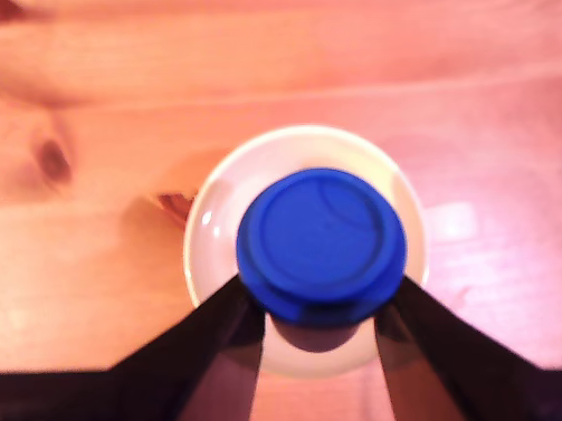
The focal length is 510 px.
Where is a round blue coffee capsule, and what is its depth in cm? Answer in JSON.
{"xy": [323, 244], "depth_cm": 9.2}
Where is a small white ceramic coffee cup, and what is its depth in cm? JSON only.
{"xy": [205, 225], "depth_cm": 17.5}
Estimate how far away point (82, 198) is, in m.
0.247
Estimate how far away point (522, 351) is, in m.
0.239
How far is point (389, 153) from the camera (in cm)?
25.4
